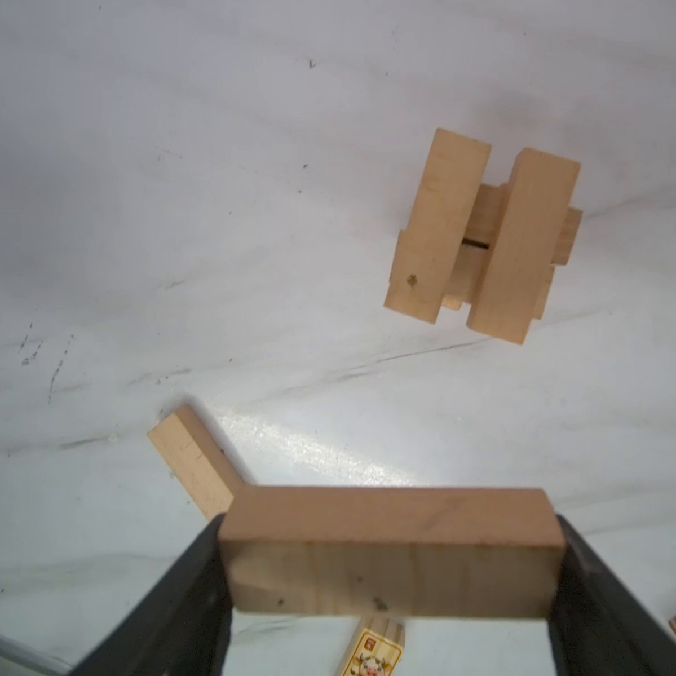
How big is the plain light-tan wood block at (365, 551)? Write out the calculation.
Physical size ≈ 7.4 cm
Endpoints: (220, 549), (563, 554)
Size in pixels = √((563 − 220)² + (554 − 549)²) = 343 px
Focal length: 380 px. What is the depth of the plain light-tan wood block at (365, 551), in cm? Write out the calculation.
Depth = focal length × physical size / size in pixels = 380 × 7.4 / 343 = 8.2 cm
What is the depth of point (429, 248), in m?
0.162
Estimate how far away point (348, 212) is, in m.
0.224
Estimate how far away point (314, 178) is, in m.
0.223
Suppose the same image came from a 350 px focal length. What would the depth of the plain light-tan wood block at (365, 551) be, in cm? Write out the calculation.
Depth = focal length × physical size / size in pixels = 350 × 7.4 / 343 = 7.6 cm
